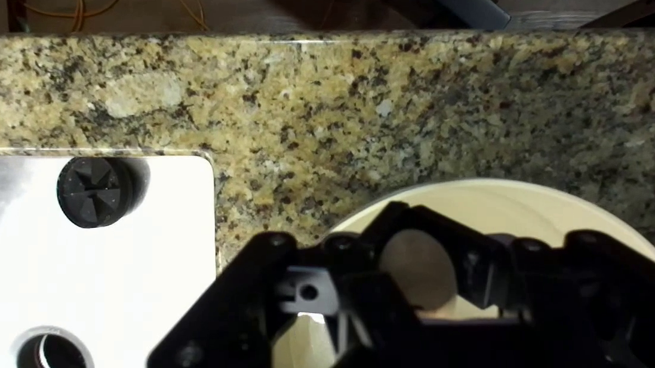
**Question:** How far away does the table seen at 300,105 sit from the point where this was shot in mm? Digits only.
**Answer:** 331

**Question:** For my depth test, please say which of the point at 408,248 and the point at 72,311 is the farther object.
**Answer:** point at 72,311

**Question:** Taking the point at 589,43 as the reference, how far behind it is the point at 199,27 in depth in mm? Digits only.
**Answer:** 854

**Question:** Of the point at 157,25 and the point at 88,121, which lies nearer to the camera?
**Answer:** point at 88,121

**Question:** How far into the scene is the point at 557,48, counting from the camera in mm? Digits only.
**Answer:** 318

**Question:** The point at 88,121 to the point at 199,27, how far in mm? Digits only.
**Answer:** 922

